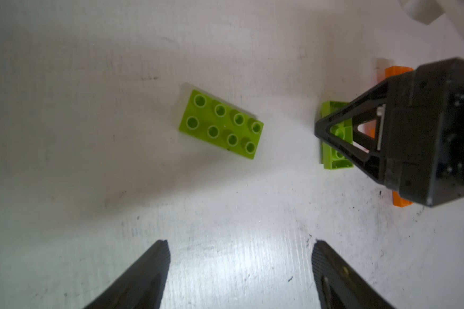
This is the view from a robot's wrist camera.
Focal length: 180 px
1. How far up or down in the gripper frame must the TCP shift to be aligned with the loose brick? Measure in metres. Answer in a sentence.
In the end effector frame, the vertical misalignment between the approach axis and the loose brick is 0.042 m up.
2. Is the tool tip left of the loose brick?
nope
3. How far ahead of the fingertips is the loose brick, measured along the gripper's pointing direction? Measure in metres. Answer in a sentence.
Moving straight along its axis, the tool tip reaches the level of the loose brick after 0.071 m.
